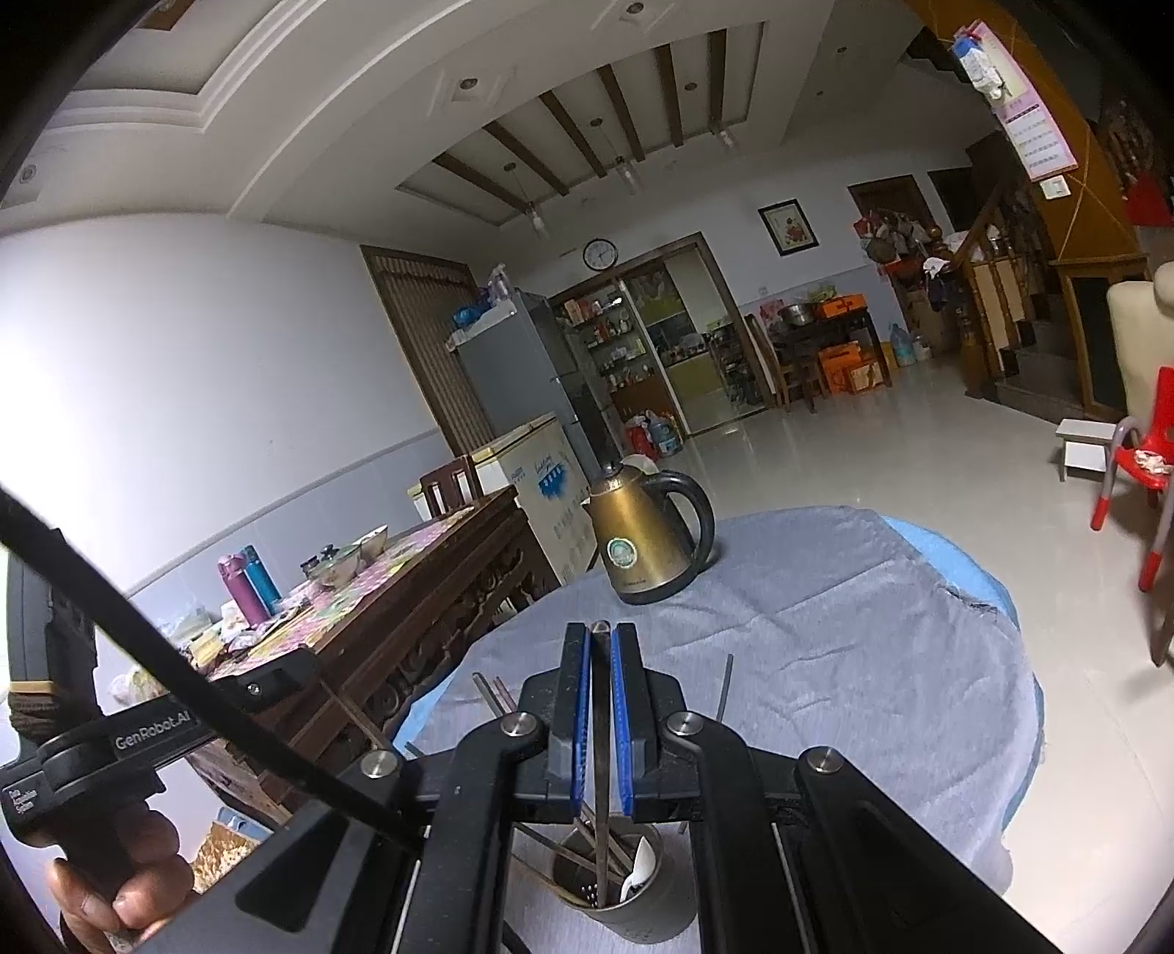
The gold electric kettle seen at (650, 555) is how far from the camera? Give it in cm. Approximately 71.1 centimeters
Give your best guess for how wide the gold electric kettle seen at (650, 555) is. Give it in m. Approximately 0.195 meters
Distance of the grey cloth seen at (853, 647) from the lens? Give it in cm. Approximately 42.5 centimeters
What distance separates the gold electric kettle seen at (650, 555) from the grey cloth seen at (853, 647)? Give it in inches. Approximately 14.1 inches
